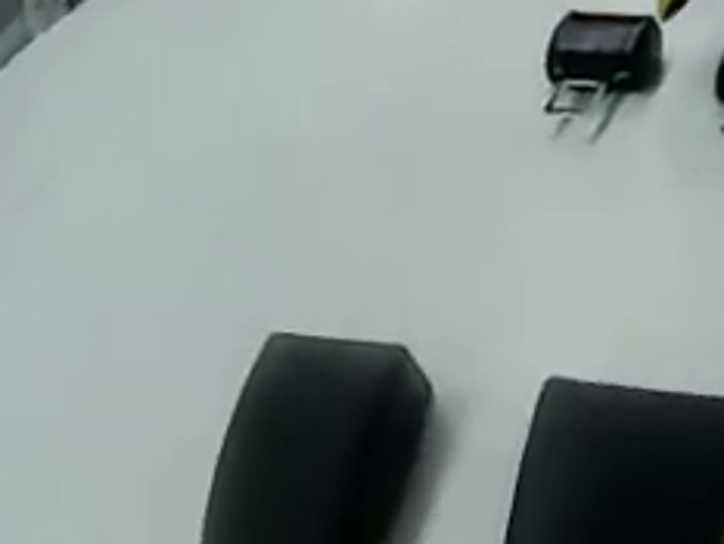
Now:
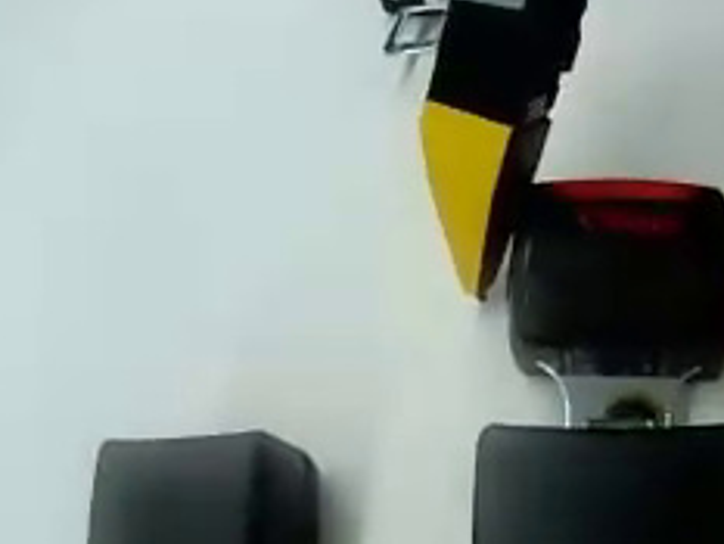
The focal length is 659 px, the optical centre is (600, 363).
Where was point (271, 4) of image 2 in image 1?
[448, 52]
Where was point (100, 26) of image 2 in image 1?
[292, 37]
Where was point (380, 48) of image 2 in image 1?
[541, 107]
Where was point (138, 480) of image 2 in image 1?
[295, 364]
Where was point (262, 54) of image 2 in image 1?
[437, 91]
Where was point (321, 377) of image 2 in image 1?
[449, 334]
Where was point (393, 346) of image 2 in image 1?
[510, 322]
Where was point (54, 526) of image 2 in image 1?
[189, 404]
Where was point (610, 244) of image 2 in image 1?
moved
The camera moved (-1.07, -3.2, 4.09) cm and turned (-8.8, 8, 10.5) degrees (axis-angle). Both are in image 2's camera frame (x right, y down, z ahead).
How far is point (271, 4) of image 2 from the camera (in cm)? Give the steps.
Same point in image 1: (448, 52)
Lens distortion: too large to triangulate
Depth ≈ 23.3 cm
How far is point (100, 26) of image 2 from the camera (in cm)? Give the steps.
Same point in image 1: (292, 37)
Lens distortion: too large to triangulate
Depth ≈ 24.5 cm
